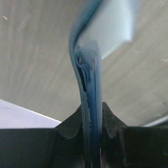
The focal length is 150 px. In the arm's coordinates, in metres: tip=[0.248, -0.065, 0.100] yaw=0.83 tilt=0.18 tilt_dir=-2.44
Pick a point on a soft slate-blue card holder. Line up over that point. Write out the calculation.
Soft slate-blue card holder: pixel (88, 80)
Spot straight below the gripper: (105, 51)
Error right in the picture ≈ 0.003 m
Error up in the picture ≈ 0.064 m, ignoring height (the point only appears below the landing spot because of the viewpoint)
Picture right, in the arm's axes = (cos(yaw), sin(yaw)) = (cos(0.83), sin(0.83)) = (0.675, 0.738)
Picture up, in the arm's axes = (-sin(yaw), cos(yaw)) = (-0.738, 0.675)
Move = error right · picture right + error up · picture up = 0.003 · (0.675, 0.738) + 0.064 · (-0.738, 0.675) = (-0.045, 0.045) m
Target = tip + move = (0.248, -0.065) + (-0.045, 0.045) = (0.203, -0.020) m
Length of the move = √((-0.045)² + 0.045²) = 0.064 m
Lined up already (within 0.02 m)? 0.064 ≥ 0.02, so no
